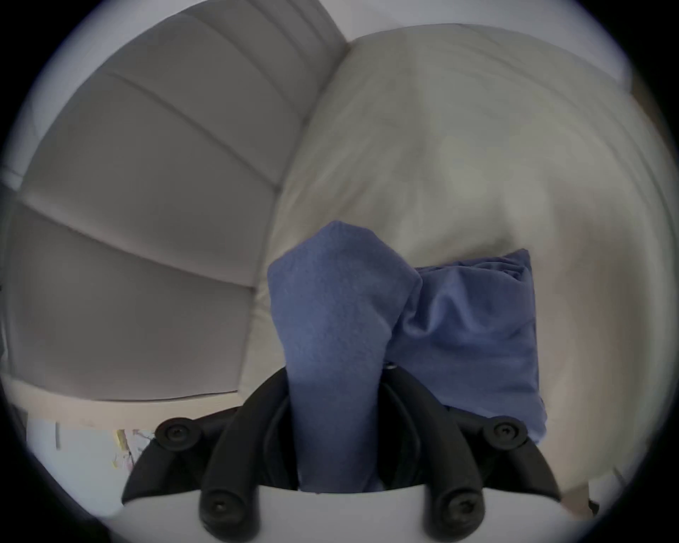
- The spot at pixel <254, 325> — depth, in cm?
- 24.8cm
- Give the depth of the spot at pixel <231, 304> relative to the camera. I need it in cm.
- 21.8cm
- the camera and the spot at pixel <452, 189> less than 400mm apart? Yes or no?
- yes
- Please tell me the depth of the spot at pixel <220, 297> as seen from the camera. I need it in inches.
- 8.1in
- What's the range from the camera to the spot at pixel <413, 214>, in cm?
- 19.2cm
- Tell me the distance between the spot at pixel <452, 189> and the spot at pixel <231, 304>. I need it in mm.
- 280mm
